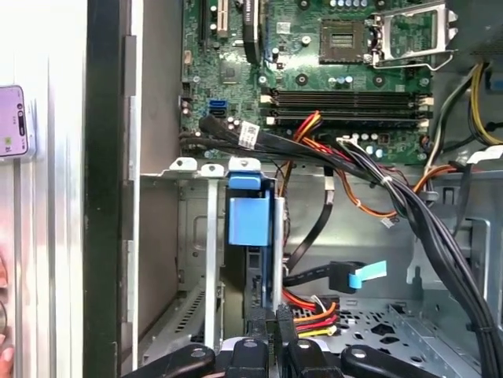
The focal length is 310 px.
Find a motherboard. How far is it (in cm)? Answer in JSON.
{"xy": [268, 63], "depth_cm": 30.8}
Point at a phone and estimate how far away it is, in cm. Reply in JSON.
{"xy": [16, 125], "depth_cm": 33.1}
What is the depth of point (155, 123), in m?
0.25
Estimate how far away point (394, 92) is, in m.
0.30
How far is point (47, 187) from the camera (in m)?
0.34
